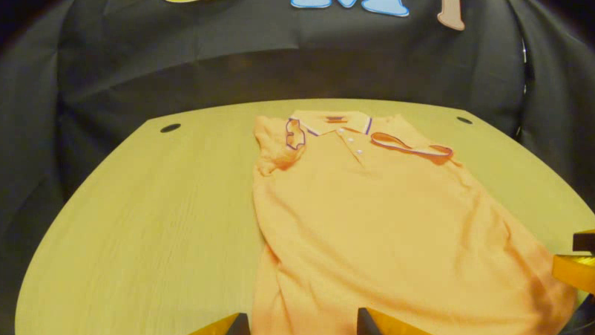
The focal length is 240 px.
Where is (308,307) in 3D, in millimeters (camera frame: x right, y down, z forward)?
(9, 124, 156)

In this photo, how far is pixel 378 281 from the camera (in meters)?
0.17

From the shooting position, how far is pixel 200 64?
0.61m

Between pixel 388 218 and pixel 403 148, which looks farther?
pixel 403 148

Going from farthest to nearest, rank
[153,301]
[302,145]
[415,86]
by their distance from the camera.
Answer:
[415,86] → [302,145] → [153,301]

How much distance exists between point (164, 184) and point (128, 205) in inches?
2.66

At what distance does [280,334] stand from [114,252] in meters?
0.22

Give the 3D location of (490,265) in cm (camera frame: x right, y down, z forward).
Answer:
(21.0, 10.6, 17.1)

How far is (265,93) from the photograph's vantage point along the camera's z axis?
69.2 cm

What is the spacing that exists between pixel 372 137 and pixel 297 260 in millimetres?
311

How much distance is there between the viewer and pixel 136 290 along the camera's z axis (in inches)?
6.40

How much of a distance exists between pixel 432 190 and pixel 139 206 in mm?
411

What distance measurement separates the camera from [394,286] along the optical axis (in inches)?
6.68

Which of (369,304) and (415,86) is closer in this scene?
(369,304)

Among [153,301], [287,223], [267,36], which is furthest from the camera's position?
[267,36]

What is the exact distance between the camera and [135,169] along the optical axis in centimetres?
37.3

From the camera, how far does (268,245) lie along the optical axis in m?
0.22

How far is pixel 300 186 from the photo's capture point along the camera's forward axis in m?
0.30

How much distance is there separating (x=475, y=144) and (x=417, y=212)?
382 mm

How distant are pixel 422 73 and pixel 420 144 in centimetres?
43.6

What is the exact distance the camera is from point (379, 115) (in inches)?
23.04

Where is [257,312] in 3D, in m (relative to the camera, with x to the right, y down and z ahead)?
(-0.033, 0.128, 0.153)

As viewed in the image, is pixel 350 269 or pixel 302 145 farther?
pixel 302 145
